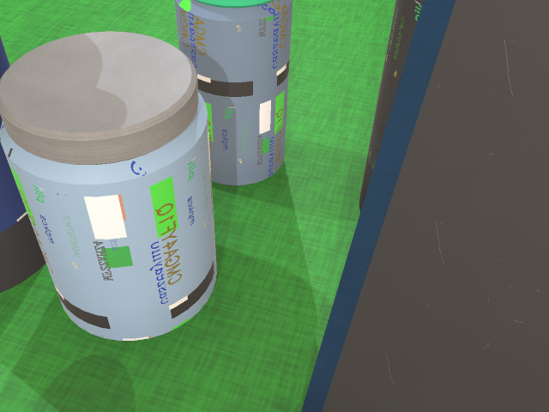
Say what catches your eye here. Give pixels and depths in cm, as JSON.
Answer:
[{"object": "jar", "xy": [115, 178], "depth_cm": 21.7}]

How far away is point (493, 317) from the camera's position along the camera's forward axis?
0.191 metres

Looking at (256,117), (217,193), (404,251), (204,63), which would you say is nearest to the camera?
(404,251)

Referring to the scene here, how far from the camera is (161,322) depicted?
0.285 metres

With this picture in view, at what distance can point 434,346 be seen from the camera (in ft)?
0.681

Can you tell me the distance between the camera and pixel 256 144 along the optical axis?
0.354 metres

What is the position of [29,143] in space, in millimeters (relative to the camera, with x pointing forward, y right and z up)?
(213, -90, 23)

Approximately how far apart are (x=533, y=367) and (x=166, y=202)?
0.485 ft

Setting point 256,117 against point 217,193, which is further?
point 217,193

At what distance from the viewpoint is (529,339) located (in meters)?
0.187

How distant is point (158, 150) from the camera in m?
0.224

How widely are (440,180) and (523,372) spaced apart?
7.1 cm

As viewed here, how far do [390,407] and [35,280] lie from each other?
0.205m

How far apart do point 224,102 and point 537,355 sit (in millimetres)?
211

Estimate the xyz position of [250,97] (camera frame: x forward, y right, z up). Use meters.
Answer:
(0.329, -0.013, 0.062)

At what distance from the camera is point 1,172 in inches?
10.89

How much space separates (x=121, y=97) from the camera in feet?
0.728

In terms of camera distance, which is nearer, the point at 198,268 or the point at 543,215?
the point at 543,215
